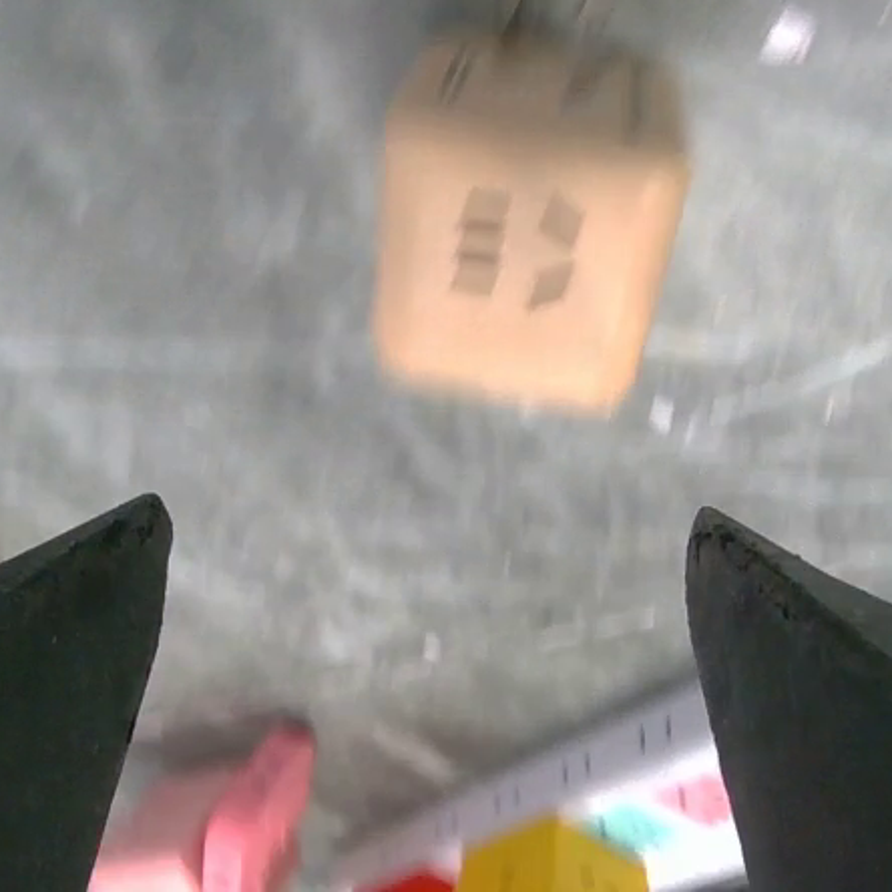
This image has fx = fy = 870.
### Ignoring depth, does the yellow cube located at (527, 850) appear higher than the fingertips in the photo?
No.

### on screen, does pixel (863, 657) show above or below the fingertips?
Below.

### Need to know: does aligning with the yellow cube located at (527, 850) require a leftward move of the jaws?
No.

